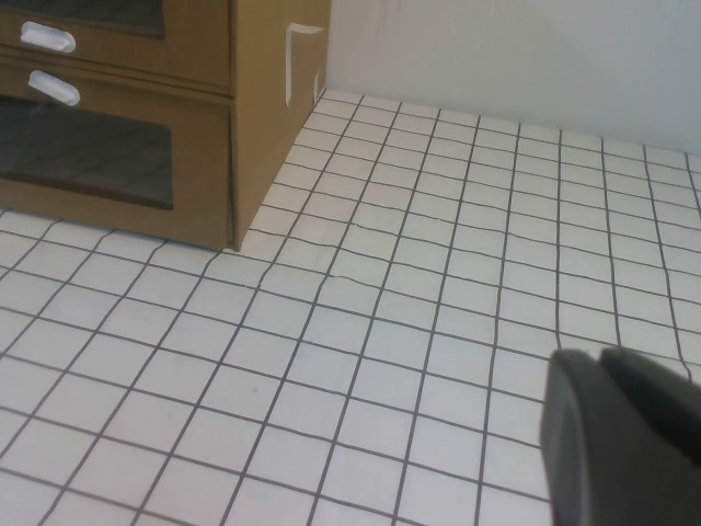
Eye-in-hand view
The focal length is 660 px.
(1) Check which of the spot at 669,157 and the spot at 561,213 is farther from the camera.
Solution: the spot at 669,157
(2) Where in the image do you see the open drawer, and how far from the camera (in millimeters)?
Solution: I don't see the open drawer anywhere in the frame.
(3) Is there a pale wall in this image? (Y/N)
Solution: Y
(4) Guess how far the spot at 83,210 is from the lens.
Solution: approximately 568 mm
